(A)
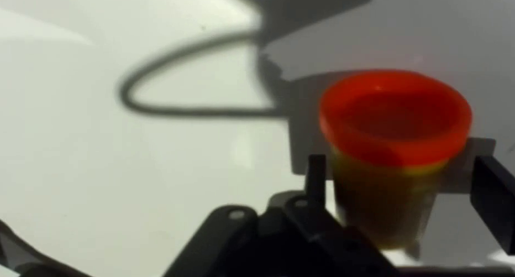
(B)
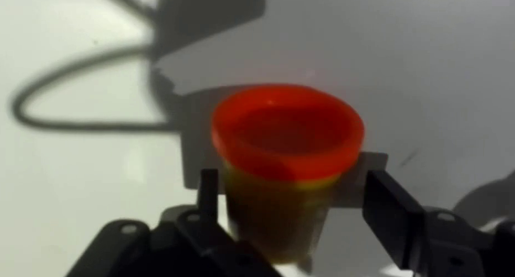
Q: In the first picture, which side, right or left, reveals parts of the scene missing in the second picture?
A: left
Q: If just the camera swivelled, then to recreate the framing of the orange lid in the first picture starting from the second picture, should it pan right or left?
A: left
